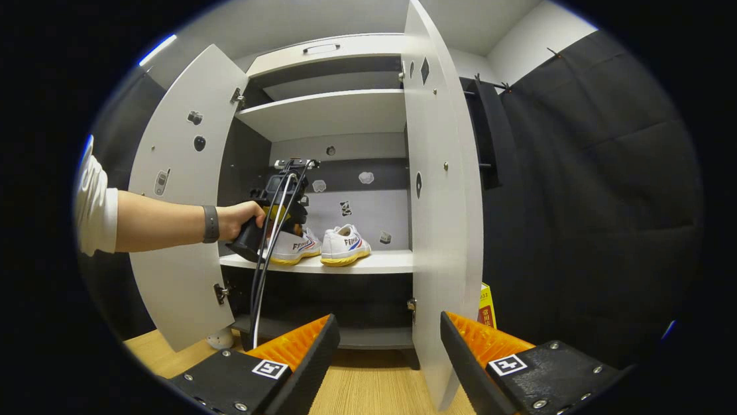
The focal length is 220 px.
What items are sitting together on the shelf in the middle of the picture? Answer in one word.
Shoes

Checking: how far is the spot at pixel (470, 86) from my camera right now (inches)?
34.6 inches

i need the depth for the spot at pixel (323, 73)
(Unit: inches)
20.3 inches

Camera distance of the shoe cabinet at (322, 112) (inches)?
20.2 inches

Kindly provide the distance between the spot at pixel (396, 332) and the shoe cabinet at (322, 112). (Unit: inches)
26.0 inches

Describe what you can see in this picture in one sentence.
A person's arm reaches in from the left holding a black device with cables in front of an open cabinet with a pair of shoes on a shelf, while two gripper fingers show at the bottom.

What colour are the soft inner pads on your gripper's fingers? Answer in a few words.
Bright orange

